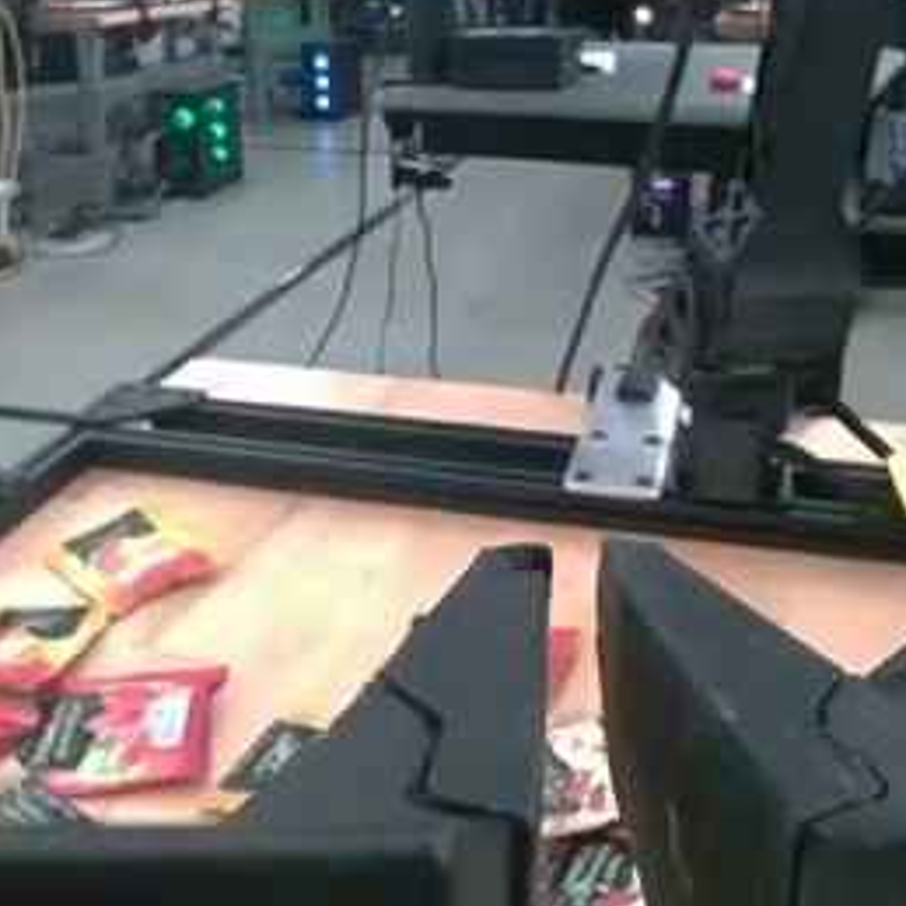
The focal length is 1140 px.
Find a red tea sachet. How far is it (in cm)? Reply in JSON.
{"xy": [134, 554], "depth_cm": 55.5}
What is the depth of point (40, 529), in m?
0.587
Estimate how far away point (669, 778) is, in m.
0.079
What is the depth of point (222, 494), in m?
0.625
